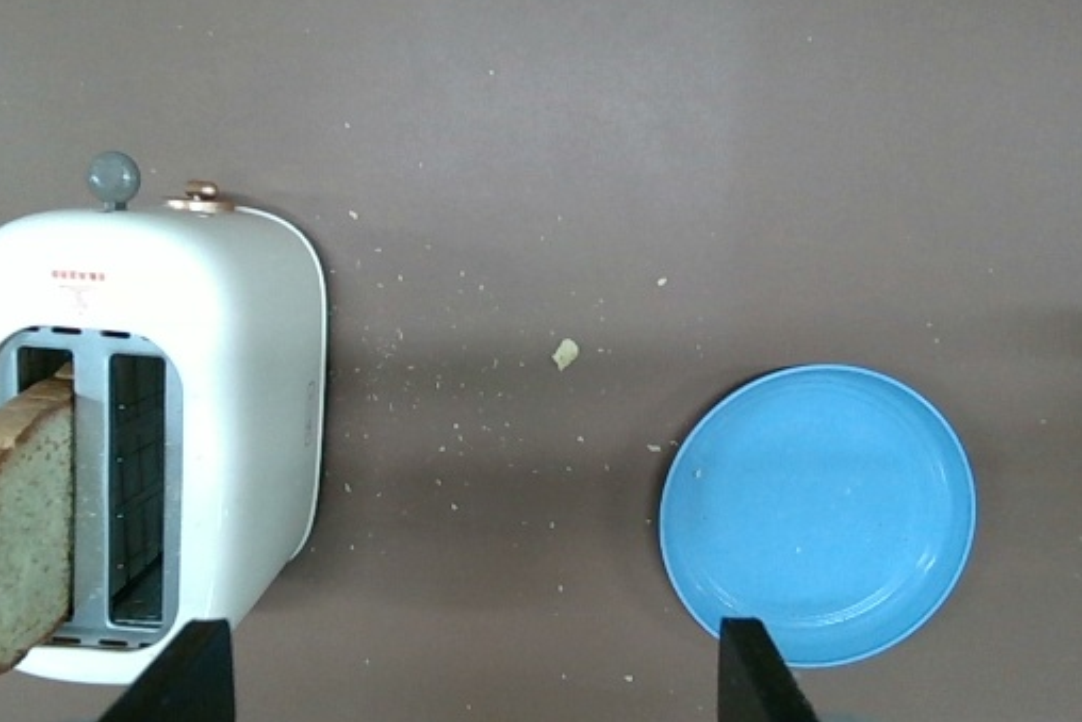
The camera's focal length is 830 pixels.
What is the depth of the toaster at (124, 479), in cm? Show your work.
Actual size ≈ 21.9 cm
Edge pixels: (113, 681), (140, 207)
Apparent size = √((140 − 113)² + (681 − 207)²) = 475 px
Distance = focal length × actual size / apparent size = 830 × 21.9 / 475 = 38.3 cm
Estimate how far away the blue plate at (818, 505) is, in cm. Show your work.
Actual size ≈ 19.4 cm
Edge pixels: (678, 455), (962, 570)
Apparent size = √((962 − 678)² + (570 − 455)²) = 306 px
Distance = focal length × actual size / apparent size = 830 × 19.4 / 306 = 52.6 cm
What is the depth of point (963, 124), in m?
0.503
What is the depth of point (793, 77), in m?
0.500
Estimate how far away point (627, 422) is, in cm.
52.9
